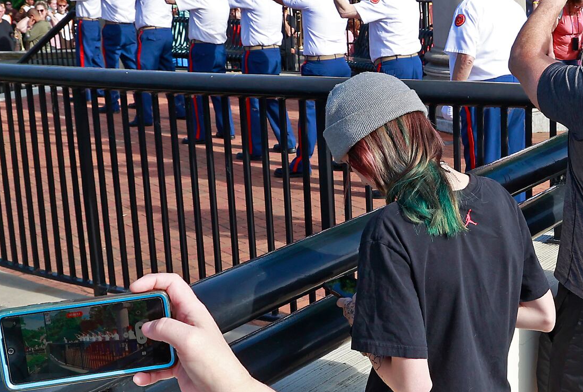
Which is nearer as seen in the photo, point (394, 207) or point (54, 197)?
point (394, 207)

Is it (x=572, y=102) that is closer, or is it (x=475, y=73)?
(x=572, y=102)

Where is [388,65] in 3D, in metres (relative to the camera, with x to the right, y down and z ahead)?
(0.92, -1.24, 8.62)

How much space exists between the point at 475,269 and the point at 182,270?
2838 millimetres

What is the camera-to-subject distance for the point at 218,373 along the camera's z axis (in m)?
1.27

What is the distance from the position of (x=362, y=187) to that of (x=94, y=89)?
229cm

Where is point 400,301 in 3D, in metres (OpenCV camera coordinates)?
(0.20, 0.19, 1.67)

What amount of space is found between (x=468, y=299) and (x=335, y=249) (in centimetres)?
31

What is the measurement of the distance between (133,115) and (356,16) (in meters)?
3.87

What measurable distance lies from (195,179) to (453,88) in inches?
50.9

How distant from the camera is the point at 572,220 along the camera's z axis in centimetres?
249

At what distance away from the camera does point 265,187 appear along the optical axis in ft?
12.6

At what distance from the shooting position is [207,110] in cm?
434

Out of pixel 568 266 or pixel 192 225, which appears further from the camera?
pixel 192 225

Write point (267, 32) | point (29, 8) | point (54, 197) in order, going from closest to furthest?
point (54, 197) → point (267, 32) → point (29, 8)

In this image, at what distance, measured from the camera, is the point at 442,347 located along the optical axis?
1.77 m

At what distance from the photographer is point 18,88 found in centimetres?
462

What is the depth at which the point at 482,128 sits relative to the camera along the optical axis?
368cm

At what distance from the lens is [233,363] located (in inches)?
50.6

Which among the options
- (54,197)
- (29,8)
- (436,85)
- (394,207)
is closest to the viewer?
(394,207)

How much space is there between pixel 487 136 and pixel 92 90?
7.30ft

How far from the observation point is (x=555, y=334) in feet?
8.31

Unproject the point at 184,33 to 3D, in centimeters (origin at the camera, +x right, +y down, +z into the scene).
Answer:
(-173, -262, 1461)
